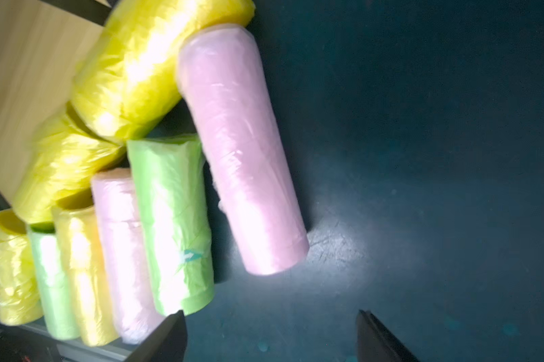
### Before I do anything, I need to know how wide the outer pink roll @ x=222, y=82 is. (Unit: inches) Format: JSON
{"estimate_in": 1.9}

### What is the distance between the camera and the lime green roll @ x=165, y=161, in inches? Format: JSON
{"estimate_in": 6.4}

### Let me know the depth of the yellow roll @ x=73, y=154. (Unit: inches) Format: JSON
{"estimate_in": 6.9}

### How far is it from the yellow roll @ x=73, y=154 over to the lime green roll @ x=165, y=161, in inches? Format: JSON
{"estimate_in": 3.1}

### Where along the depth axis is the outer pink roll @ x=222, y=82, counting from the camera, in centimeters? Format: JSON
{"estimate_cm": 13.2}

